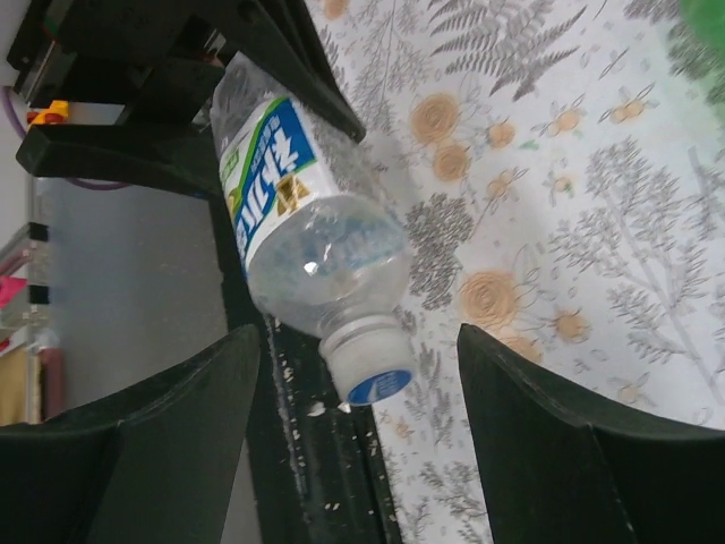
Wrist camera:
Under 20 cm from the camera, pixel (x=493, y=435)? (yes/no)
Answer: yes
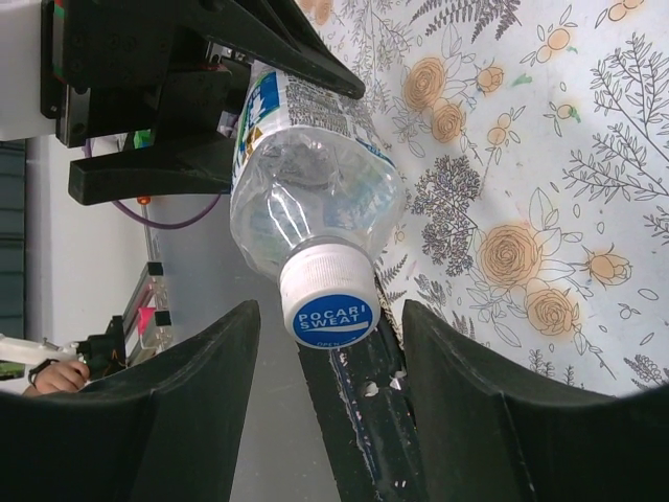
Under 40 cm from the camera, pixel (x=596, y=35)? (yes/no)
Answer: yes
